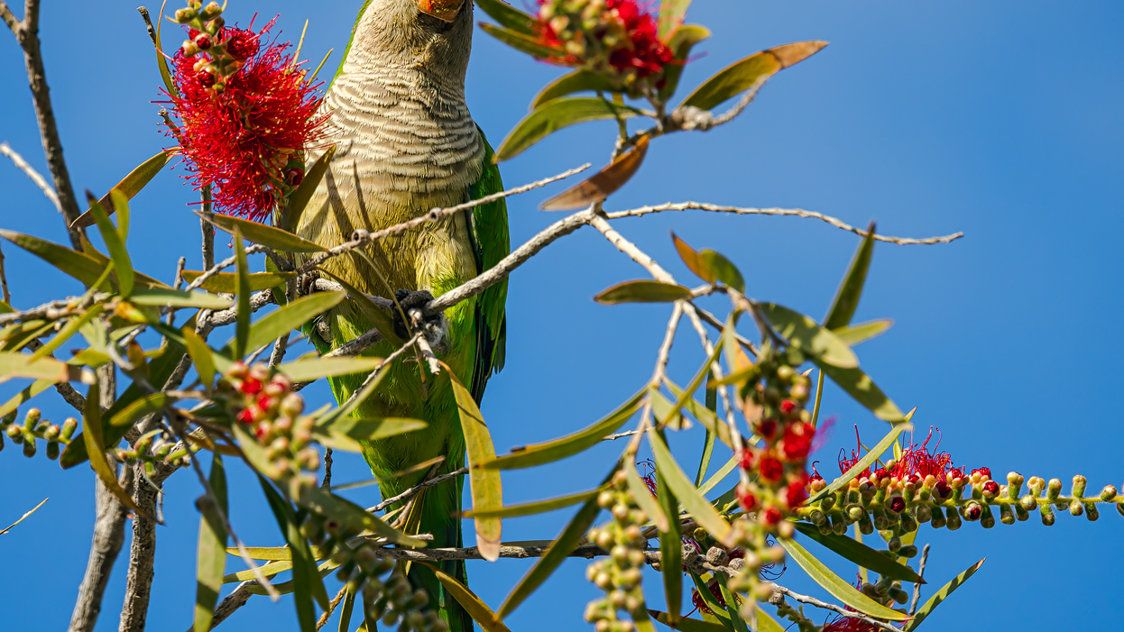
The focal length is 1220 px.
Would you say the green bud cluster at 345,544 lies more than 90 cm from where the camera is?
No
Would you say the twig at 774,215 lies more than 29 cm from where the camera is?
Yes
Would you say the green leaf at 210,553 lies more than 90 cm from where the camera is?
No
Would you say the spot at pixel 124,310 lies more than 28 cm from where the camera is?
Yes
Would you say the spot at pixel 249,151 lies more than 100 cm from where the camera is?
No
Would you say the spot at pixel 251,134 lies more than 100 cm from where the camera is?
No
